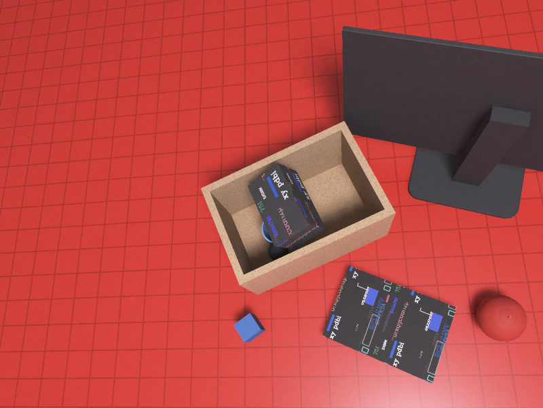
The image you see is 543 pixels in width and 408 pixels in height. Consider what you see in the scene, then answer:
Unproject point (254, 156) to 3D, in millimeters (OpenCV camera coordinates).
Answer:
(-40, -110, 1038)

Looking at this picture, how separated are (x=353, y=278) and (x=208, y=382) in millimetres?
361

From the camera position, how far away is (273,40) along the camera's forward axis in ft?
3.685

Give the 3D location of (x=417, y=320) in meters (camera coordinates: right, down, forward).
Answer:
(0.280, 0.224, 0.859)

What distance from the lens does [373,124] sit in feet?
2.817

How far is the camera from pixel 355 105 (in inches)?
31.90

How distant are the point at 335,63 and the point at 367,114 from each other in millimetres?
301

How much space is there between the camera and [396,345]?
853 millimetres

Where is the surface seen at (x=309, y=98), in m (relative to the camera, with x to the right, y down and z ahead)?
(0.089, -0.249, 1.059)

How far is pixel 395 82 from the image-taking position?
2.323 feet

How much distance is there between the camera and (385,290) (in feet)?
2.904

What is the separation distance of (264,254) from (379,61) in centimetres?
47.1

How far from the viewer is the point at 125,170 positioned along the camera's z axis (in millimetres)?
1082

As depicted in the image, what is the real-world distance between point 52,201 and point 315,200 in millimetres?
639

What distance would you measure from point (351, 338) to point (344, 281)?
0.111m

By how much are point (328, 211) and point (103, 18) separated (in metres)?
0.832

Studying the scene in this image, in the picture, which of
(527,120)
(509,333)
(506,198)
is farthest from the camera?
(506,198)

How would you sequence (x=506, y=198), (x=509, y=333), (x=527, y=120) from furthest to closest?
(x=506, y=198) > (x=509, y=333) > (x=527, y=120)

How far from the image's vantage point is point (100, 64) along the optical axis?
3.900 ft

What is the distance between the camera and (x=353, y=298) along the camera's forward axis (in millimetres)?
890

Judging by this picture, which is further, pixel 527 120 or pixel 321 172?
pixel 321 172
